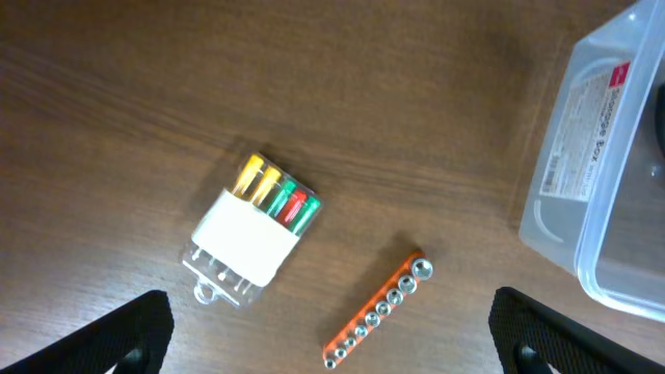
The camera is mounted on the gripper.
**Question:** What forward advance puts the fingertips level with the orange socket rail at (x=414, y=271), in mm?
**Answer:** About 135 mm.

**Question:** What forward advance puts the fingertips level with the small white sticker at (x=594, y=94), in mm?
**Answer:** About 136 mm.

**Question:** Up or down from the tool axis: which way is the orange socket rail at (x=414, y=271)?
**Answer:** Down.

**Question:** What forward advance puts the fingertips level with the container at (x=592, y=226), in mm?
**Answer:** About 76 mm.

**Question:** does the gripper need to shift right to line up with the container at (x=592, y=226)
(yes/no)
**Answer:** Yes.

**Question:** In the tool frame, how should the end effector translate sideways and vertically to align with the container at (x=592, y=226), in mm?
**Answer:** 134 mm right, 22 mm down.

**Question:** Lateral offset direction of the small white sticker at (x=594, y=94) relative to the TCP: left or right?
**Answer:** Right.

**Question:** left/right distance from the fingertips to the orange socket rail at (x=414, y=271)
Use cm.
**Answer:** 6.2 cm right.

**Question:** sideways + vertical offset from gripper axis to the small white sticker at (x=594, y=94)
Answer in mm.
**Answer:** 158 mm right, 34 mm up.

